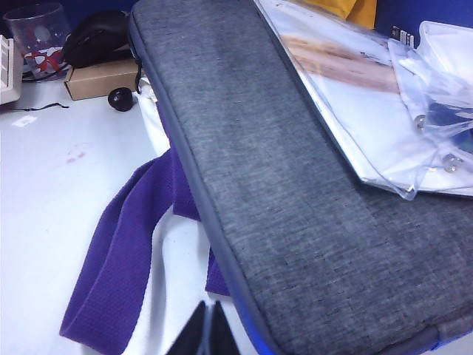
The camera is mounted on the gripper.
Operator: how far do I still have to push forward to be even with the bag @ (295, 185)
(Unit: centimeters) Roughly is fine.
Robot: 9
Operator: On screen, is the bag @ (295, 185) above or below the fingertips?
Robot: above
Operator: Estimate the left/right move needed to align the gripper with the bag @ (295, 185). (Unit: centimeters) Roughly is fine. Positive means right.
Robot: 4
